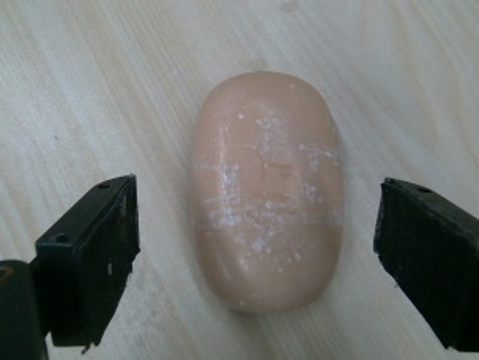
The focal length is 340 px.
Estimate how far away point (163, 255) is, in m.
0.145
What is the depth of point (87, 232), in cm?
6.8
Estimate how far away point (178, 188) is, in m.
0.148
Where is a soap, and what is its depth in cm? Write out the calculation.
Location: (267, 169)
Endpoints: (267, 73), (267, 311)
Size in the image = 311 - 73 = 238 px
True size ~ 9.0 cm
Distance from the camera = focal length * true size / size in the image = 340 * 9.0 / 238 = 12.9 cm
